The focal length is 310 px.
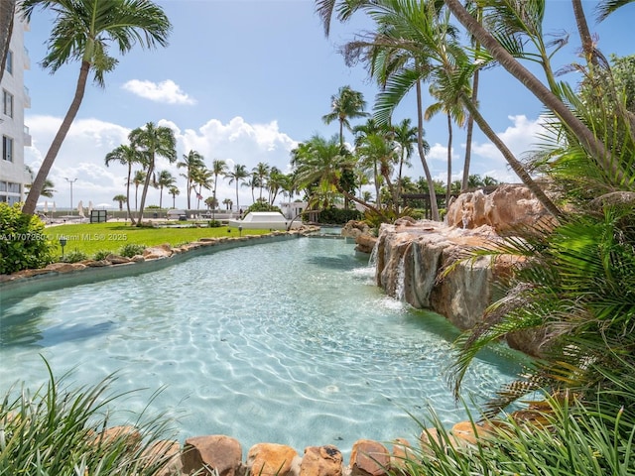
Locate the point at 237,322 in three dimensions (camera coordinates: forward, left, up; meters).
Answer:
(5.73, 1.47, -1.56)

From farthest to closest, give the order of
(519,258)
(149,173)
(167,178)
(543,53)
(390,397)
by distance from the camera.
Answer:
(167,178)
(149,173)
(519,258)
(390,397)
(543,53)

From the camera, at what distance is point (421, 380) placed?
380 centimetres

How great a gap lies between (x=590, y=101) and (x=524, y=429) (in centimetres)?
234

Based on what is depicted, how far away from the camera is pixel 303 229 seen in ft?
87.8

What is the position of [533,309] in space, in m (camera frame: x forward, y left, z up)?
(2.12, -1.47, -0.49)

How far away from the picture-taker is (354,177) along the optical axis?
33969 millimetres

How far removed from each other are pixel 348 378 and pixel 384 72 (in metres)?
4.41

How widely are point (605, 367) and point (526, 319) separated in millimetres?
441

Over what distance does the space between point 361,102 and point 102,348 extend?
34.6m

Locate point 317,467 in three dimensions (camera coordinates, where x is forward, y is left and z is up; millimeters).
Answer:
(2016, 3, -1486)

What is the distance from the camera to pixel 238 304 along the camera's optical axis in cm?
683

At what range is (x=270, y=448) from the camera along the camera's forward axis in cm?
222

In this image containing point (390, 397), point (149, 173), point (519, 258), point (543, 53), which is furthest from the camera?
point (149, 173)

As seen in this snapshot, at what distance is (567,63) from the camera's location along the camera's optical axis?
2.88m

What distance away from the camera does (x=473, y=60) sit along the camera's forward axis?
3621mm

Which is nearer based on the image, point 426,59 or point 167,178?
point 426,59

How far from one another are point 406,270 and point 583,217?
5.21 m

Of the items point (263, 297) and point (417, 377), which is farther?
point (263, 297)

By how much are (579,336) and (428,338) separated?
3432 millimetres

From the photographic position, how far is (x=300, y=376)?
153 inches

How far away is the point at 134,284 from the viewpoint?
8578mm

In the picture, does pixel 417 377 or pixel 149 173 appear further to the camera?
pixel 149 173
